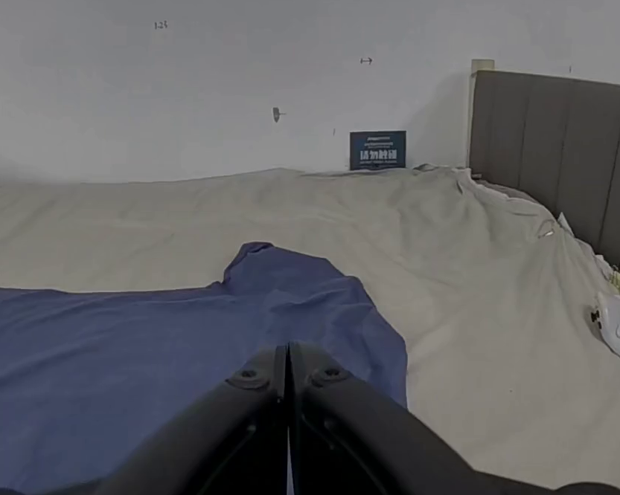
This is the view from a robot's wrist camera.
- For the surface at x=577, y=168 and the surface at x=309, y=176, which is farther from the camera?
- The surface at x=309, y=176
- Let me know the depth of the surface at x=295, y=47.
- 110.8 cm
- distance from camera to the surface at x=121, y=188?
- 109.5 cm
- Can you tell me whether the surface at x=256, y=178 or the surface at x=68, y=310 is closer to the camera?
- The surface at x=68, y=310
